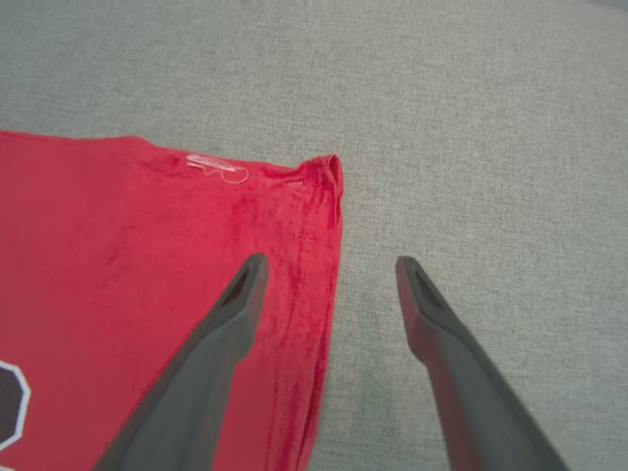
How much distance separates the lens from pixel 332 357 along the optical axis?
0.16 metres

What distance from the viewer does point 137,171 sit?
17.8cm

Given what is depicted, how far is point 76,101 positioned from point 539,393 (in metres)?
0.31

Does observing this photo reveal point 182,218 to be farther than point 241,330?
Yes

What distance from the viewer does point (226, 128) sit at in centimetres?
19.1

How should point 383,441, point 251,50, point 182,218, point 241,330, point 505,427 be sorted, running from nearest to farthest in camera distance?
point 505,427
point 241,330
point 383,441
point 182,218
point 251,50

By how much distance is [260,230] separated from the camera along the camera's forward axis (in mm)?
171

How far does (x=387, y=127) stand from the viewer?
0.19 m

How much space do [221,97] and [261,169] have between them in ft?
0.19

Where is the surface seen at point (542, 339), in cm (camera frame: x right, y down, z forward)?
(11.8, 5.3, 16.1)

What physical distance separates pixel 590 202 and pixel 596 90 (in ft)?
0.29

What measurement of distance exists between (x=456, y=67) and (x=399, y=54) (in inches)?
1.54

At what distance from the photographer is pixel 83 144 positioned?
183 millimetres

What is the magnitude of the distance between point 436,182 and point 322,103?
0.08 metres

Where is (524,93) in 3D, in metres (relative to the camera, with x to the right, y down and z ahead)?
(0.138, -0.093, 0.203)

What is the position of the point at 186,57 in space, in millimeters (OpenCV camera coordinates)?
(-83, -117, 208)

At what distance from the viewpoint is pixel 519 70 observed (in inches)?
8.26

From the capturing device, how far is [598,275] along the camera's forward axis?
0.17 m

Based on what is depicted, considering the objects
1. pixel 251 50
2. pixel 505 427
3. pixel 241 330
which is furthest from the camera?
pixel 251 50

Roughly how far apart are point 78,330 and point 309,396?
120mm

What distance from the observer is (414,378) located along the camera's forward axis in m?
0.16

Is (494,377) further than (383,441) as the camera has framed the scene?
No

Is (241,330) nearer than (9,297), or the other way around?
(241,330)
